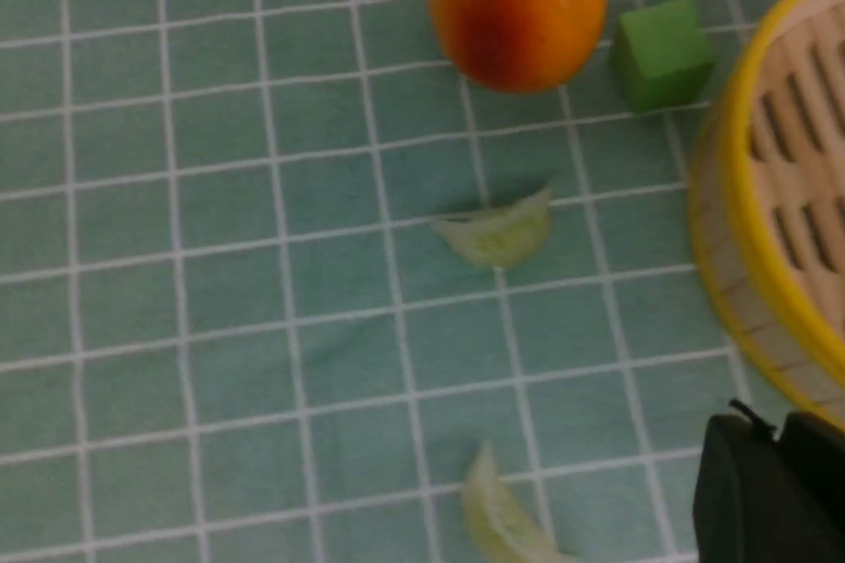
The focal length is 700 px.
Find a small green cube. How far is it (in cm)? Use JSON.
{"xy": [662, 50], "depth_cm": 32.4}
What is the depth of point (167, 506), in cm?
29.9
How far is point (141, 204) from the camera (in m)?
0.335
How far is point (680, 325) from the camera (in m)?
0.319
